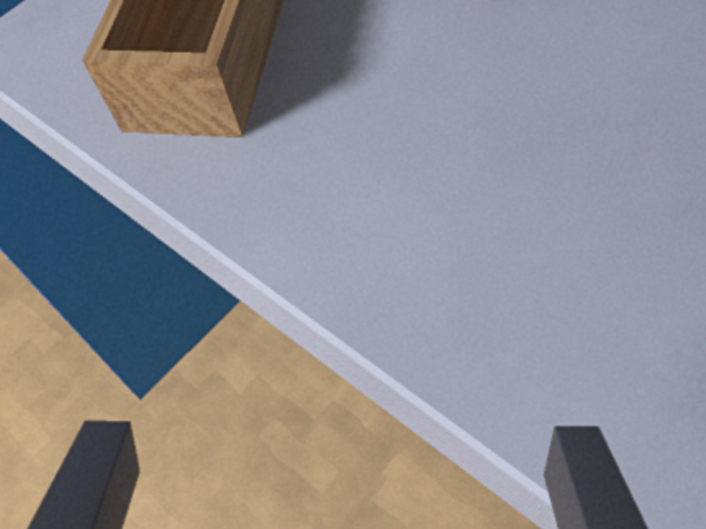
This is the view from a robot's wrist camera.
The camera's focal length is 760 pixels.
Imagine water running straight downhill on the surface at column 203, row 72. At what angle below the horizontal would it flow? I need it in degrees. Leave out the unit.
89

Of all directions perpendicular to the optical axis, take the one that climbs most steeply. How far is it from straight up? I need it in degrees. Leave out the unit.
57

